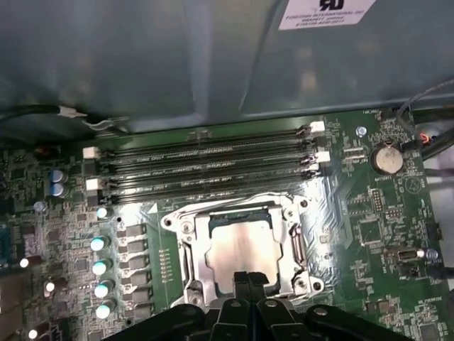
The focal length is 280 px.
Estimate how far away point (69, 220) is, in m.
0.184
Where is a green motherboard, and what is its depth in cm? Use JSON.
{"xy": [369, 234], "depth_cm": 19.8}
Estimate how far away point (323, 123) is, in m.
0.187
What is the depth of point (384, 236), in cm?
19.9
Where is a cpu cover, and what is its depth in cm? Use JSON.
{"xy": [200, 250], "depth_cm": 18.2}
